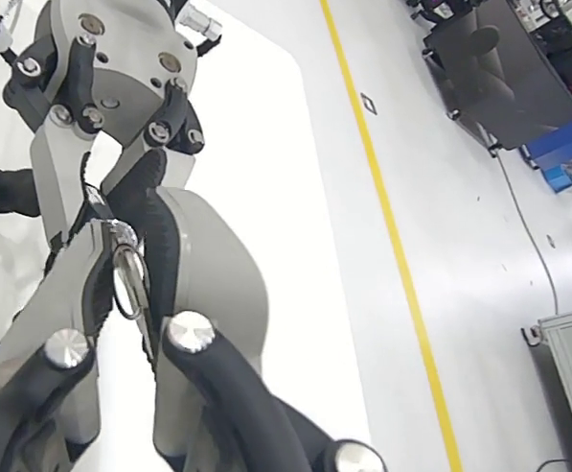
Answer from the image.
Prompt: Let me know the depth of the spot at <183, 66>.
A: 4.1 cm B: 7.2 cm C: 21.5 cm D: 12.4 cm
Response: C

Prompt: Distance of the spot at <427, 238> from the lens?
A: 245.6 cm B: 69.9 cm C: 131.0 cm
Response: A

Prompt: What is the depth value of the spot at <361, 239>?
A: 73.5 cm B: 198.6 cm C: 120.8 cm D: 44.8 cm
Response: B

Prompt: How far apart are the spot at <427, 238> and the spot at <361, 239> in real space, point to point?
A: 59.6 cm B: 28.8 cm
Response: A

